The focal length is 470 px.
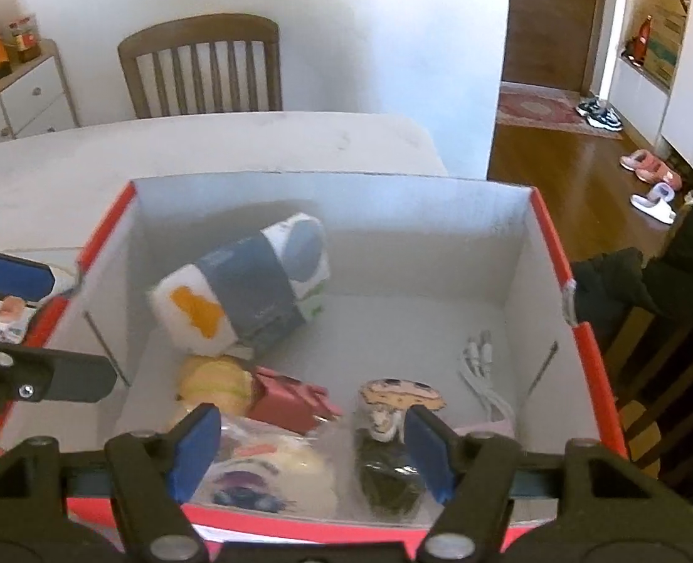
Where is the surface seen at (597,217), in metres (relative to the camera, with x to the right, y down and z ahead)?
(1.043, -0.274, 1.724)

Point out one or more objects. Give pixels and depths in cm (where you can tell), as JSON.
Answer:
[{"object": "bagged blueberry bun", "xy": [261, 469], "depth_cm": 20.1}, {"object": "pink binder clip", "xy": [293, 400], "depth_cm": 24.8}, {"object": "red-rimmed cardboard box", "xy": [581, 340], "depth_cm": 19.9}, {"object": "cartoon sticker pack", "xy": [393, 409]}, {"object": "yellow toy", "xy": [214, 381], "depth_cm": 25.0}, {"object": "white cable", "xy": [484, 372]}]

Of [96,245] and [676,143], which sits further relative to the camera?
[676,143]

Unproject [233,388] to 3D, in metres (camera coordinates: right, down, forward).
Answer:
(-0.063, 0.059, 0.250)

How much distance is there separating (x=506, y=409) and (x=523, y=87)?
9.496 feet

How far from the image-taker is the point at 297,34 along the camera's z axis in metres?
1.115

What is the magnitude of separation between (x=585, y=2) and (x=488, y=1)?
191.9cm

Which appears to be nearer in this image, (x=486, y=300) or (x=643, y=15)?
(x=486, y=300)

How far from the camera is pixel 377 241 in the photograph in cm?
32.3

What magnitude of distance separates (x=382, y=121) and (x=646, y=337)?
0.466 m

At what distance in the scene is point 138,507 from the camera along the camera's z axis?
0.060 m

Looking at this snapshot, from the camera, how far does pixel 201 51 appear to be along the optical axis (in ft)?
3.709

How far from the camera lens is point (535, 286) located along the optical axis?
0.893 feet

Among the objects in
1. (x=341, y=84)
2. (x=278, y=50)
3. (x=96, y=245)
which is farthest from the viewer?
(x=341, y=84)

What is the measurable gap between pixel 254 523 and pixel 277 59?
116.7 centimetres

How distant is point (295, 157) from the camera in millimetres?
524

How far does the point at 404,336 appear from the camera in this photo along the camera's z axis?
0.331m

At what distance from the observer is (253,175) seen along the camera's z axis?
295 mm
